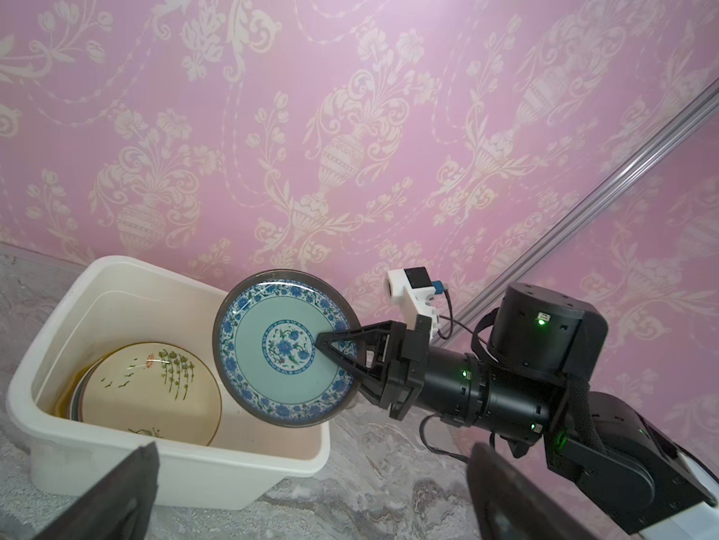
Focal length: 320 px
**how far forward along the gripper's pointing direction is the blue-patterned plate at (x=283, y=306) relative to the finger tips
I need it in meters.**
0.231 m.

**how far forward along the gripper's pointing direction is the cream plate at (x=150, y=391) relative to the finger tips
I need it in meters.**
0.282 m.

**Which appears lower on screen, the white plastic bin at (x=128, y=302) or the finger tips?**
In the frame, the finger tips appear lower than the white plastic bin at (x=128, y=302).

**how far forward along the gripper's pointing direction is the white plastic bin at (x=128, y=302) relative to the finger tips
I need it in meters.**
0.337 m.

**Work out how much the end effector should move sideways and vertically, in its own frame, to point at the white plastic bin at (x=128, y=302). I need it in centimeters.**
In the tool frame, pointing the fingers straight at the white plastic bin at (x=128, y=302) calls for a shift of 25.9 cm to the left and 14.6 cm down.

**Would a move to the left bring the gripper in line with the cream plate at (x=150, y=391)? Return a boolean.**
True

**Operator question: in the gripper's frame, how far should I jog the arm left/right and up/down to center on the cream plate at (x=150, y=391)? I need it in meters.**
The alignment correction needed for the cream plate at (x=150, y=391) in gripper coordinates is 0.227 m to the left and 0.251 m down.

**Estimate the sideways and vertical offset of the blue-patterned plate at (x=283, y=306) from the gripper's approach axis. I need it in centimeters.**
It's 2.7 cm to the left and 8.9 cm down.

